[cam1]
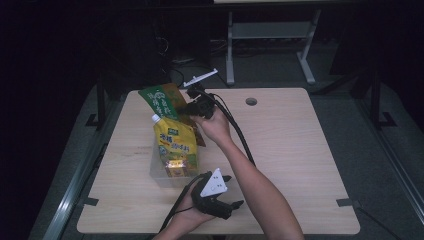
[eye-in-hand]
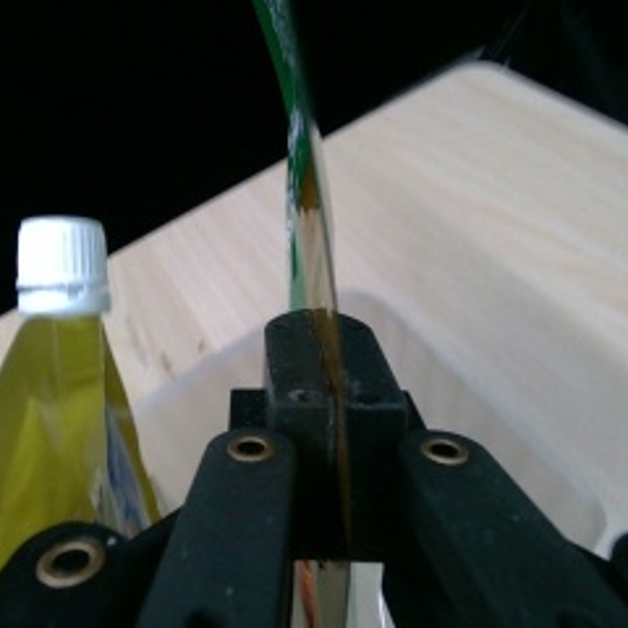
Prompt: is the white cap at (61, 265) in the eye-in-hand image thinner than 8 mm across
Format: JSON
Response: {"answer": false}

